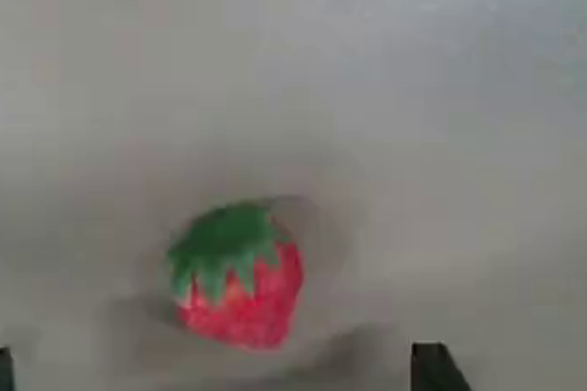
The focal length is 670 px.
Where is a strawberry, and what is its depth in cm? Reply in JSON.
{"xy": [237, 263], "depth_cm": 15.2}
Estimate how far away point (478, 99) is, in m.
0.17
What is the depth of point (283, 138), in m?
0.17
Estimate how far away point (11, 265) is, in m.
0.17
